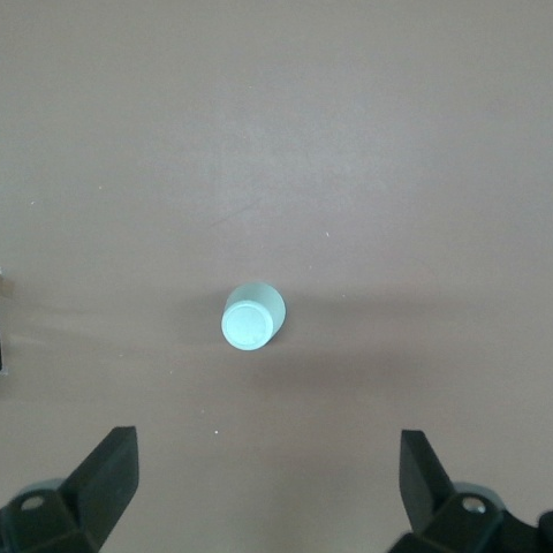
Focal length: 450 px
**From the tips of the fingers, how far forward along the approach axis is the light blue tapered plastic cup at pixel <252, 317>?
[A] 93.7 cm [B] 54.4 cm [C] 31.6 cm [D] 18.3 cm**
C

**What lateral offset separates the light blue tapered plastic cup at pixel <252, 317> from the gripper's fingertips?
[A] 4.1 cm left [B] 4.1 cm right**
A

